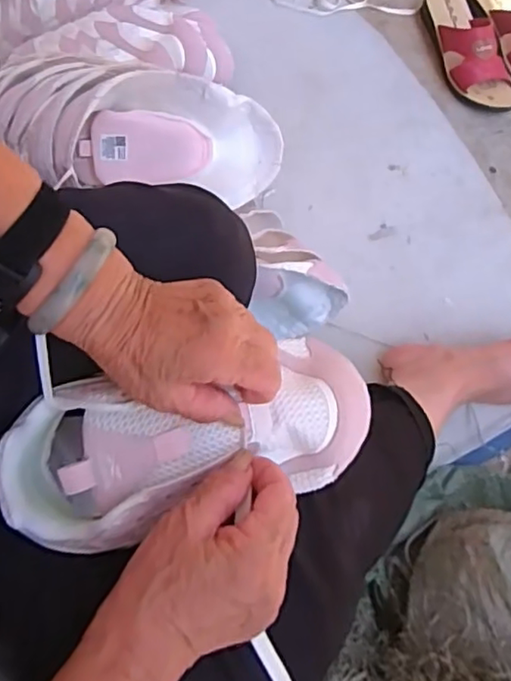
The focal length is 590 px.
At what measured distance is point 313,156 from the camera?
31.10 inches

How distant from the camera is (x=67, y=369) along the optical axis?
40.1 cm

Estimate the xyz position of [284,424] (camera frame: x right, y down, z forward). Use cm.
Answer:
(1.7, 4.2, 38.1)

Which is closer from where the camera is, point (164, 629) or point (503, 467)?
point (164, 629)

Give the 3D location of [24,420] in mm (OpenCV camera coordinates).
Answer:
(-143, 41, 391)

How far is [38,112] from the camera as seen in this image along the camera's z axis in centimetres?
48.4

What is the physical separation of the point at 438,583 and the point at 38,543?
1.306ft

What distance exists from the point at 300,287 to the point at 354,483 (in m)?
0.246

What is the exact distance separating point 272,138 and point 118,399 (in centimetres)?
30.3

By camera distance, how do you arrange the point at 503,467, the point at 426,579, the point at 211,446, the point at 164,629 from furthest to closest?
1. the point at 503,467
2. the point at 426,579
3. the point at 211,446
4. the point at 164,629

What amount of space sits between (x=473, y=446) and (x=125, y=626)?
52.3 centimetres

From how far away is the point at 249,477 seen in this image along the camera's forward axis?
1.180ft

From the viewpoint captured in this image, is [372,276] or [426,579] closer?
[426,579]

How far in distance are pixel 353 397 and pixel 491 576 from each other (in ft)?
1.004

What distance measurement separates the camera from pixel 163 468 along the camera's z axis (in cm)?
38.0

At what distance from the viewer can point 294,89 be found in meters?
0.803

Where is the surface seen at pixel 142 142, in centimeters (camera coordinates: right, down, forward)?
(-10.9, -19.2, 53.4)

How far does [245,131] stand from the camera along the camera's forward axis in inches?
21.65

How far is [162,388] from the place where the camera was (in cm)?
33.4

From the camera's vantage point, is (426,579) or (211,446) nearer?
(211,446)

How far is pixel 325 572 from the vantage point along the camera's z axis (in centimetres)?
41.7

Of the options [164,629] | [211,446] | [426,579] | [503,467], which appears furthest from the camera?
[503,467]

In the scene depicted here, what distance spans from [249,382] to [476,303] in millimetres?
515
